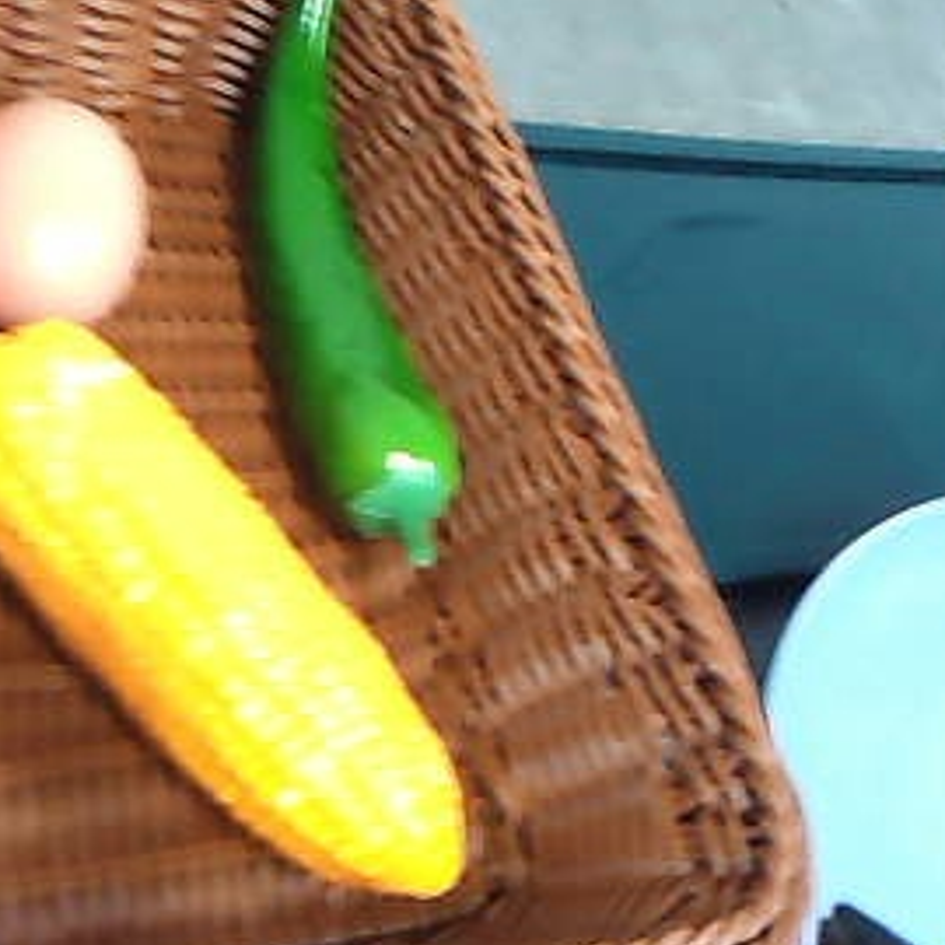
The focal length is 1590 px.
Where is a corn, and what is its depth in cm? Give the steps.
Pixel: (190, 607)
Edges: (116, 698), (289, 540)
Size in the image = sqrt((289 - 116)**2 + (698 - 540)**2) = 234 px
Actual size ~ 4.5 cm
Distance from the camera = focal length * actual size / size in the image = 1590 * 4.5 / 234 = 30.6 cm
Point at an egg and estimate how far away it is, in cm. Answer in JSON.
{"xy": [50, 211], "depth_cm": 34.2}
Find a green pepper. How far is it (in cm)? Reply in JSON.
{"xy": [330, 313], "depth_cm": 37.3}
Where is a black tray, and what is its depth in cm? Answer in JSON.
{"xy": [838, 330], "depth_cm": 51.4}
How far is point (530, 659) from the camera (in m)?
0.358
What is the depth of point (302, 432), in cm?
36.7
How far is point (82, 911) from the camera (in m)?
0.304
